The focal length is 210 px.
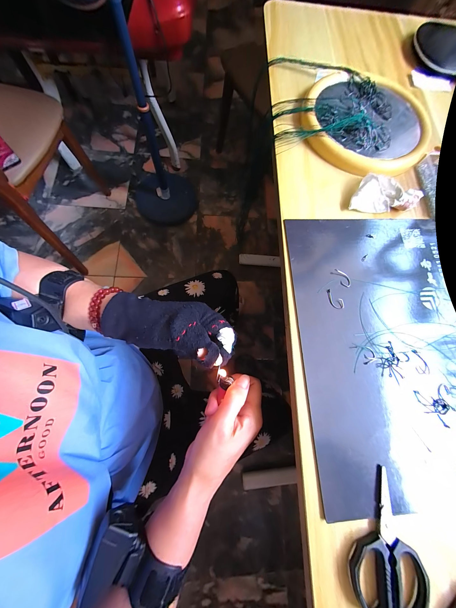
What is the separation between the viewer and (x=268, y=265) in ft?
3.644

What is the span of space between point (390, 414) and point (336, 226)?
8.44 inches

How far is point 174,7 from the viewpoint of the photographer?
55.9 cm

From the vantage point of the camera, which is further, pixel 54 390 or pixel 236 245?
pixel 236 245

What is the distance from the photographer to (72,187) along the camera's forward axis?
3.875 feet

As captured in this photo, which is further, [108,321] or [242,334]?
[242,334]

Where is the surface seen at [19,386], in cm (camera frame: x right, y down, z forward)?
(-18.7, 7.4, 18.7)

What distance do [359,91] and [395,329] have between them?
0.350 m

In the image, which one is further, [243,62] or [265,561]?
[243,62]

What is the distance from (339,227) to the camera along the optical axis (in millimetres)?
261

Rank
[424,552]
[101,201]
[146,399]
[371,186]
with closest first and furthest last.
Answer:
[424,552], [371,186], [146,399], [101,201]

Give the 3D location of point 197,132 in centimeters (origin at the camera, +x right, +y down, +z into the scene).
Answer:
(-21.7, -121.9, 148.5)

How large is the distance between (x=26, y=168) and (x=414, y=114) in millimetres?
1030

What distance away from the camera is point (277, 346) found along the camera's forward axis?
103.2cm

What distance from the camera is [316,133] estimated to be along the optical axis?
27.7cm

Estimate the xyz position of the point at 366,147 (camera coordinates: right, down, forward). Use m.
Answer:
(0.185, -0.210, 0.279)

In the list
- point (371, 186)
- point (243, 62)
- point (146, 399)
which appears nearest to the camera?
point (371, 186)

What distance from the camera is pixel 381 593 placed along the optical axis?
0.168 metres

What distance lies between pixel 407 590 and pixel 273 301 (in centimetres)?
96.5

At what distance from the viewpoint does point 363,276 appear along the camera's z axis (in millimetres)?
244

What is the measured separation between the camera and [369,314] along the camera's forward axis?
23.3 centimetres

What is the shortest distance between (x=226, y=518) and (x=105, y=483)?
35.97 inches

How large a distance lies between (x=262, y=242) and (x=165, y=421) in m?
0.998
